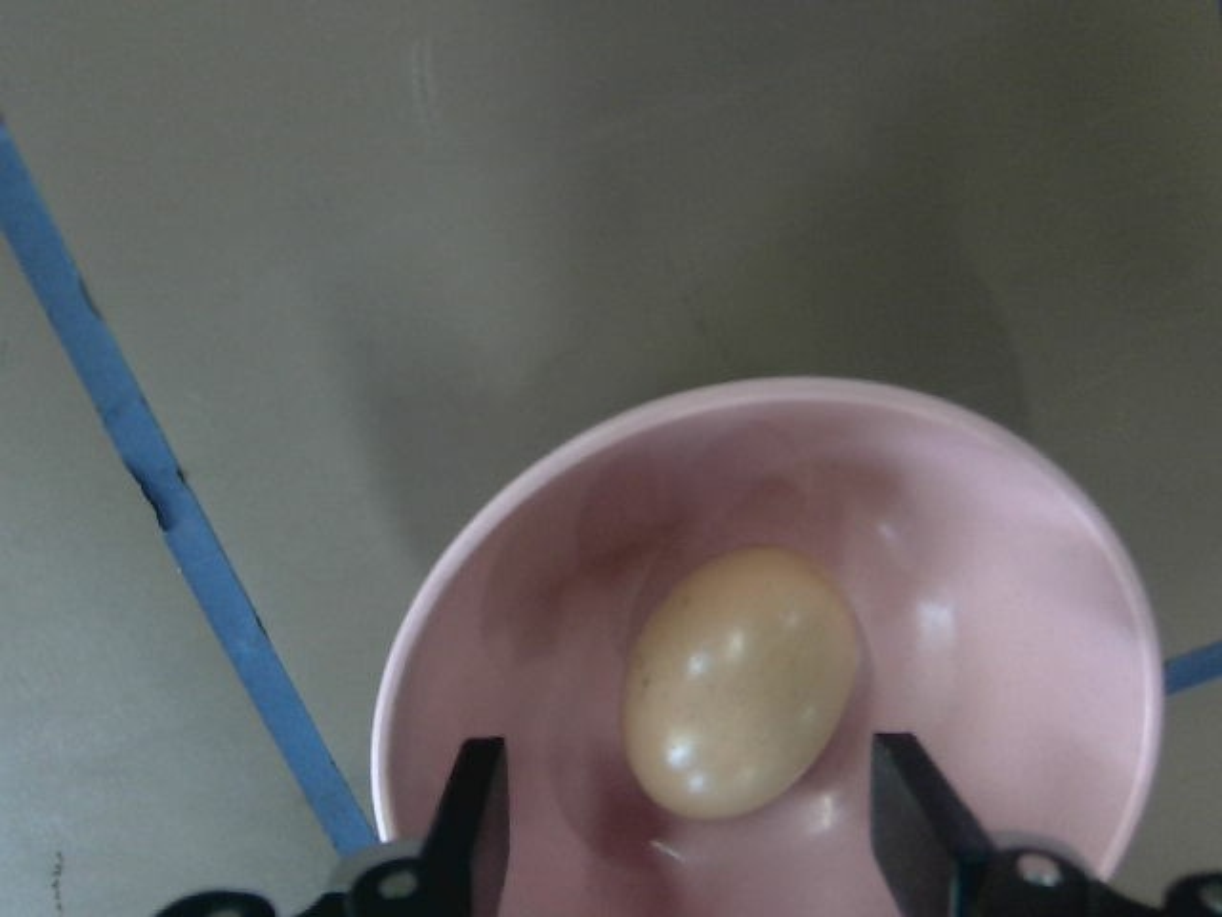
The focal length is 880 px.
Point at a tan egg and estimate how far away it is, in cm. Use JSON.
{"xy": [745, 660], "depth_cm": 17.3}
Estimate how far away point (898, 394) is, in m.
0.13
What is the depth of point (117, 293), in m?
0.17
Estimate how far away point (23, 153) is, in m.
0.17
